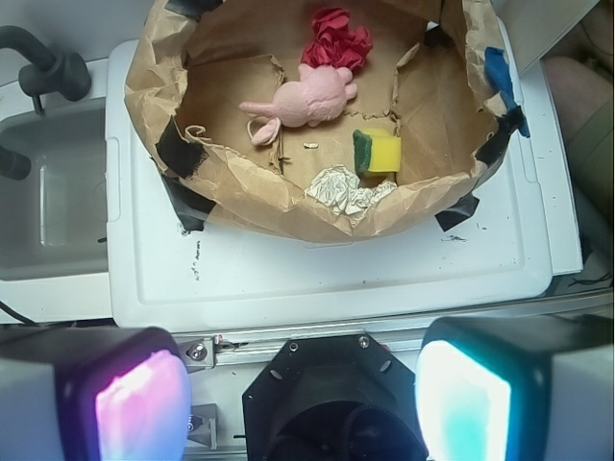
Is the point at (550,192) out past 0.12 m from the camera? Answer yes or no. yes
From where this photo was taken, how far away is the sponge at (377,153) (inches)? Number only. 9.2
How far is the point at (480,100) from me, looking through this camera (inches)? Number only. 7.8
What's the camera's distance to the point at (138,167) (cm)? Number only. 29.6
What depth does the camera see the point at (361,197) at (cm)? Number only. 24.3
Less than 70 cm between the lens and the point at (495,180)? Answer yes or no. yes
